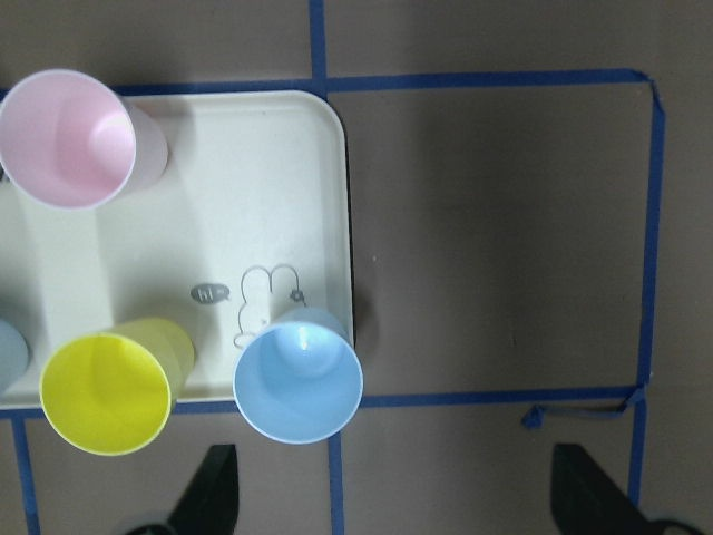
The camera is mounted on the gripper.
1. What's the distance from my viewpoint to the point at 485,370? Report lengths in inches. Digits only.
15.4
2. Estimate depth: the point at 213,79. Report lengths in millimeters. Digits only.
348
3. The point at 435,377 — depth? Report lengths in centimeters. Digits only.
39.1
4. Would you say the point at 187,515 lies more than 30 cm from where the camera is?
No
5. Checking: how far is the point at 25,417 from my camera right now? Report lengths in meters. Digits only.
0.383
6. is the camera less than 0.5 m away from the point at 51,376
Yes
